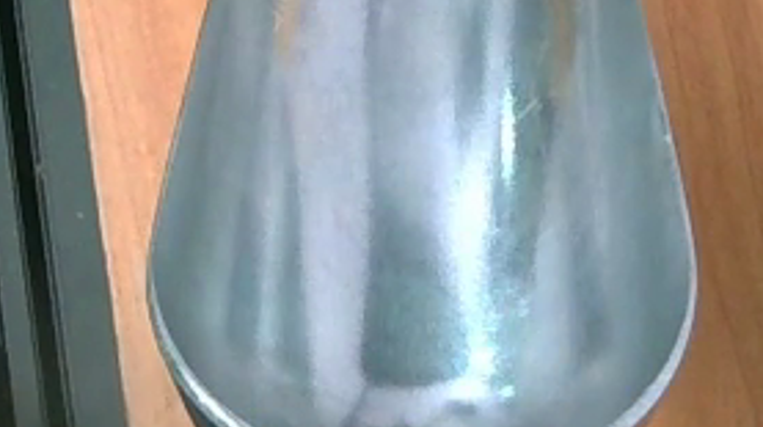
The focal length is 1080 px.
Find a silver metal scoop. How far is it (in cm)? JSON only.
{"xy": [425, 263], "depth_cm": 12.2}
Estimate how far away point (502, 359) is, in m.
0.116
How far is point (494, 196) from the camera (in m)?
0.127
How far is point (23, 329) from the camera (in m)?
0.297
